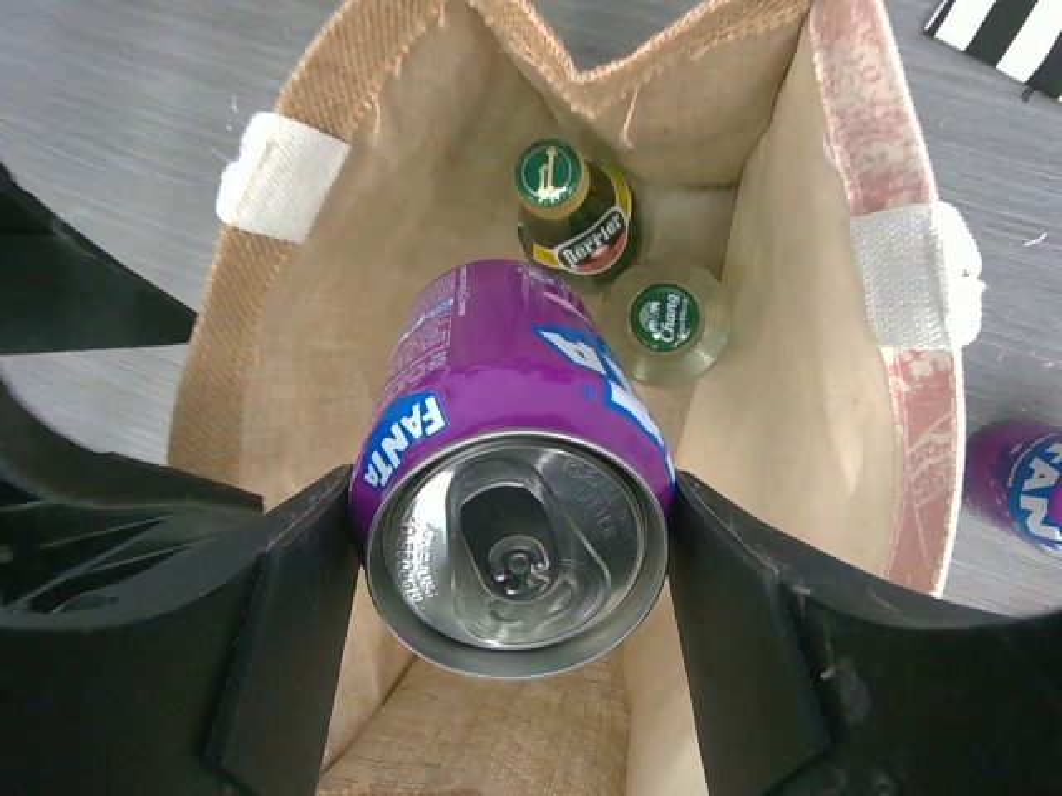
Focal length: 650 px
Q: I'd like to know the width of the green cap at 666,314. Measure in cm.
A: 3 cm
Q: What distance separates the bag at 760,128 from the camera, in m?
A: 0.26 m
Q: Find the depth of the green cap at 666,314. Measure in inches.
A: 10 in
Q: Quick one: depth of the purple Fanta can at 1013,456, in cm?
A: 34 cm
